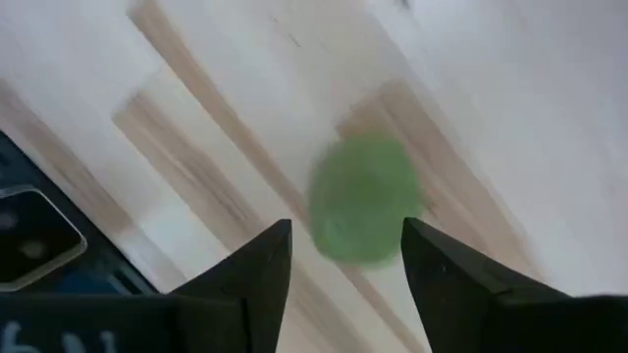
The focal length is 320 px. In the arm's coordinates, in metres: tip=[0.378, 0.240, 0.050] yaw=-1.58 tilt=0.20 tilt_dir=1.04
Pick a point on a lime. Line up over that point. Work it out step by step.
Lime: at (364, 200)
Going straight down, the gripper lands at: (358, 188)
Error right in the picture ≈ 0.003 m
Error up in the picture ≈ -0.007 m
Picture right, in the arm's axes = (cos(yaw), sin(yaw)) = (cos(-1.58), sin(-1.58)) = (-0.009, -1.000)
Picture up, in the arm's axes = (-sin(yaw), cos(yaw)) = (1.000, -0.009)
Move = error right × picture right + error up × picture up = 0.003 × (-0.009, -1.000) + (-0.007) × (1.000, -0.009) = (-0.007, -0.003) m
Target = tip + move = (0.378, 0.240) + (-0.007, -0.003) = (0.371, 0.237) m
Distance to move = √((-0.007)² + (-0.003)²) = 0.008 m
Lined up before the move (within 0.02 m)? 0.008 < 0.02, so yes
